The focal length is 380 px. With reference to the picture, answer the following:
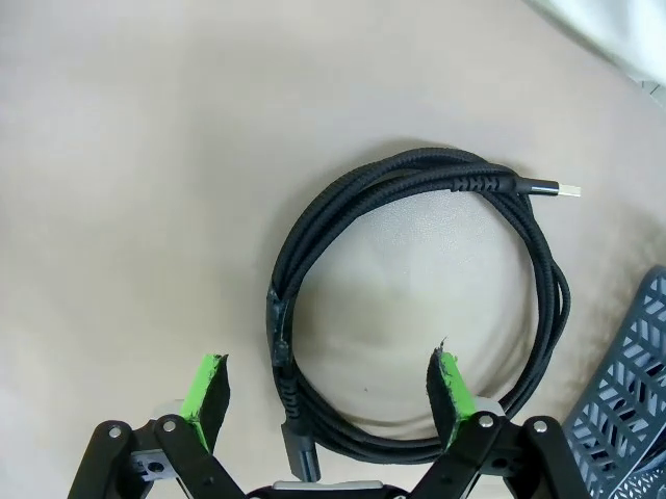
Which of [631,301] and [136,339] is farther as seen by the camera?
[631,301]

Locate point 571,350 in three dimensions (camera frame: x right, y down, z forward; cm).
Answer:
(15.0, 5.8, 19.8)

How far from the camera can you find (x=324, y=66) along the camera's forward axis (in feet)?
0.460

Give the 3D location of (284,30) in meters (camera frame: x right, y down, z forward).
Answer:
(-0.020, -0.093, 0.134)

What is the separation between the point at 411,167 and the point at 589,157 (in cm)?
10.8

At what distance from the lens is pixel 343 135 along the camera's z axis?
150 mm

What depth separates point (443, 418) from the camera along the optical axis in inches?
4.30

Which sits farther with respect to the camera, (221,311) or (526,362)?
(526,362)

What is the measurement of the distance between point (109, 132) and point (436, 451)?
0.237 metres

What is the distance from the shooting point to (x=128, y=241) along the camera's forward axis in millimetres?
155

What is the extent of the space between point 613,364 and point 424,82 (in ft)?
0.705

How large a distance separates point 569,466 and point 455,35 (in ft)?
0.538

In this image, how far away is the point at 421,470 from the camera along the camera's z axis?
21.6cm

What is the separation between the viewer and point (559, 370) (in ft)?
0.663

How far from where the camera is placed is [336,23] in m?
0.134

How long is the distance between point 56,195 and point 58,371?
105mm

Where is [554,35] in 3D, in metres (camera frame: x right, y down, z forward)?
(0.110, -0.110, 0.140)

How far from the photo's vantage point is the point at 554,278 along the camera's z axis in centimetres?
16.3

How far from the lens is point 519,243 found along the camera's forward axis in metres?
0.172

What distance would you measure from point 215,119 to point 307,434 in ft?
0.474

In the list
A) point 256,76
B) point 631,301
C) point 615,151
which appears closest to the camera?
point 256,76

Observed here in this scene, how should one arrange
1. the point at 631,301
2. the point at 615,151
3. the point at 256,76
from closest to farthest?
the point at 256,76, the point at 615,151, the point at 631,301

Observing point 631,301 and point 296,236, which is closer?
point 296,236
